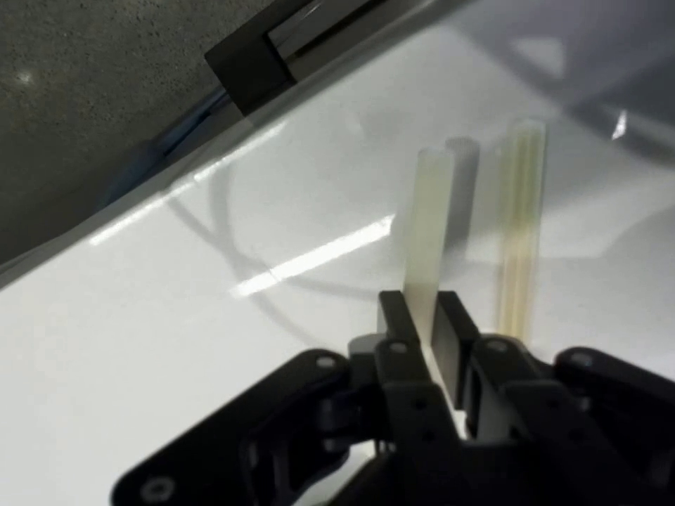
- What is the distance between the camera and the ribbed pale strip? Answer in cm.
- I'd say 16.8 cm.
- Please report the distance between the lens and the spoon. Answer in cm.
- I don't see a spoon.
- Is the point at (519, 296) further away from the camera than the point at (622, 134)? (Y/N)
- Y
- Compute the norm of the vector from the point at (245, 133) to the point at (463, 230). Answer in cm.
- Best guess: 8.1 cm.
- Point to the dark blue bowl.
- I'd need a view that shows the dark blue bowl, and this one doesn't.
